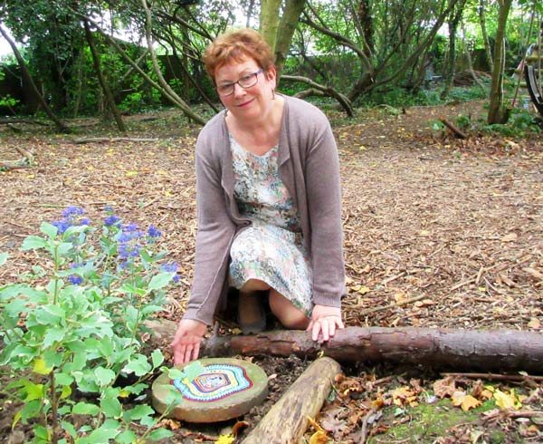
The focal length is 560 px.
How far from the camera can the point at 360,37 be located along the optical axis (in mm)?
12859

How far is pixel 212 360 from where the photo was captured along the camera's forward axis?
7.04 ft

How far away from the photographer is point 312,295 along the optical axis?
2.44 metres

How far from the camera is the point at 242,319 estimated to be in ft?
8.13

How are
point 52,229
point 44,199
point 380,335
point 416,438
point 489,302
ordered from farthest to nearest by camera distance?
point 44,199
point 489,302
point 380,335
point 416,438
point 52,229

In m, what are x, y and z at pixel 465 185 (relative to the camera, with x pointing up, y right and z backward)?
(0.31, 1.64, -4.78)

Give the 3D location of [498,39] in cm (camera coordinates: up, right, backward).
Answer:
(213, 265, -661)

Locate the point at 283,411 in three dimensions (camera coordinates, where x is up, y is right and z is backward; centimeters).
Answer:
(-59, 4, -176)

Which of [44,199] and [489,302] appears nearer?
[489,302]

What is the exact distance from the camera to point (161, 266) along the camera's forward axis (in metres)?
2.16

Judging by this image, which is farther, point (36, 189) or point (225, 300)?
point (36, 189)

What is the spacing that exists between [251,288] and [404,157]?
425cm

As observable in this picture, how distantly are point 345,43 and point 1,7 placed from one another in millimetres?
6041

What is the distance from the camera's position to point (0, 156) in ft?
20.9

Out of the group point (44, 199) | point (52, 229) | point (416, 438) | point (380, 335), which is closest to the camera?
point (52, 229)

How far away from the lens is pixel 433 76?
15.6 metres

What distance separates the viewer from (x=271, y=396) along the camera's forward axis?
2029 mm

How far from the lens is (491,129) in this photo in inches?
267

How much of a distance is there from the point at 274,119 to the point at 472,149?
457 centimetres

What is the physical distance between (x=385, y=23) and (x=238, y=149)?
1137 centimetres

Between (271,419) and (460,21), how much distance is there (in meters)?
13.9

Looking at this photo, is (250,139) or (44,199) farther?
(44,199)

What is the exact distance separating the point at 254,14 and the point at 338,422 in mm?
11031
